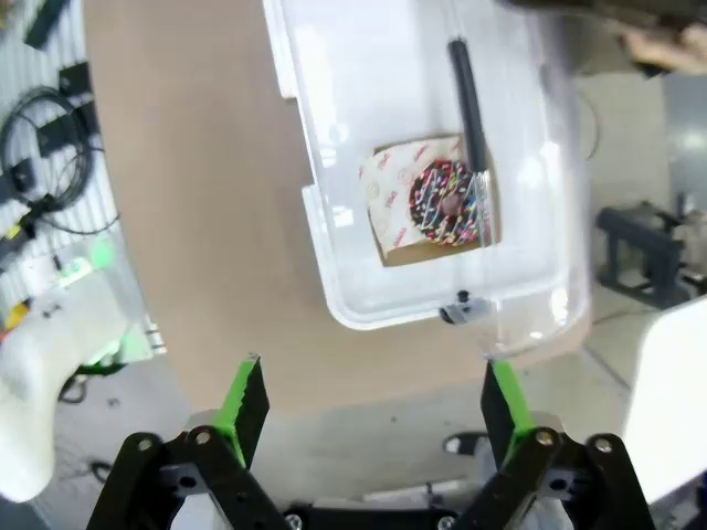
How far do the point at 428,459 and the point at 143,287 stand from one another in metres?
1.491

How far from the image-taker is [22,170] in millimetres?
541

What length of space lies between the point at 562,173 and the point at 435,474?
1.569 metres

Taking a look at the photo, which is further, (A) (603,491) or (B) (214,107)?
(B) (214,107)

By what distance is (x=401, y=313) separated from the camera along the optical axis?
0.473 meters

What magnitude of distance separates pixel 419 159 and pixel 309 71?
156 mm

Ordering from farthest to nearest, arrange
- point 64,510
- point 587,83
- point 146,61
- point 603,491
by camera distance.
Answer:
point 64,510
point 587,83
point 146,61
point 603,491

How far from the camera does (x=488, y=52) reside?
397 mm

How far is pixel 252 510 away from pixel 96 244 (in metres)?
0.685

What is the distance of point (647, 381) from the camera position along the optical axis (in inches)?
22.98

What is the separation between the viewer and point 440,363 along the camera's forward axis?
526 mm

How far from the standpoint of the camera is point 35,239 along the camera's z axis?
580 millimetres

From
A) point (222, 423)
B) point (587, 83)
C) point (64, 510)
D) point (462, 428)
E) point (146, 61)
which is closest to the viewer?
point (222, 423)

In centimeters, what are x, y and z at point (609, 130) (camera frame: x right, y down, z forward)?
(101.3, -57.0, 130.8)

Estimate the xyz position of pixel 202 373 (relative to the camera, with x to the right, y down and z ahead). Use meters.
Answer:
(-0.211, 0.139, 0.520)

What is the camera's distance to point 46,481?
1.104 feet

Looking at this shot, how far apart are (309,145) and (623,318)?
1.623m

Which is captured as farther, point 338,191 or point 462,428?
point 462,428

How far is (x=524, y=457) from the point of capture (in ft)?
0.276

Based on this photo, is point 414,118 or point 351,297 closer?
point 414,118

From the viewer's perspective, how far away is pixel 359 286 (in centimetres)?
47.3

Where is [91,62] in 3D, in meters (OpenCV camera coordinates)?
(-0.338, -0.271, 0.385)

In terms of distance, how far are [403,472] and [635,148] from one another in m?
1.710
